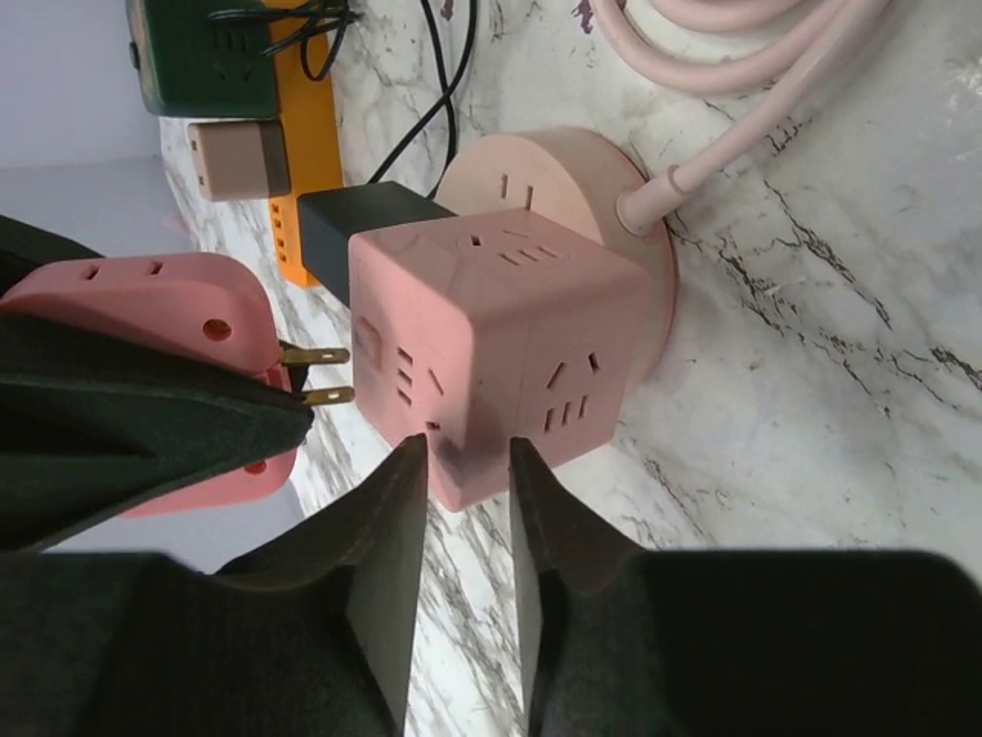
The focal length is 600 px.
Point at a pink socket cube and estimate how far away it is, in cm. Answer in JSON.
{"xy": [496, 323], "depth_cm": 13.0}
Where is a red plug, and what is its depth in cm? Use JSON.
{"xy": [195, 306], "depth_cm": 12.9}
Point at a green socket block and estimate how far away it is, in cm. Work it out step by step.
Pixel: (203, 69)
Edges: (132, 59), (270, 59)
Span in the image = 270 - 132 = 138 px
Actual span ~ 6.7 cm
Depth = focal length * actual span / span in the image = 600 * 6.7 / 138 = 29.1 cm
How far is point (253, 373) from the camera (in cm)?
14.1
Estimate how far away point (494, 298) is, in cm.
13.5
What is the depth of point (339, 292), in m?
0.214
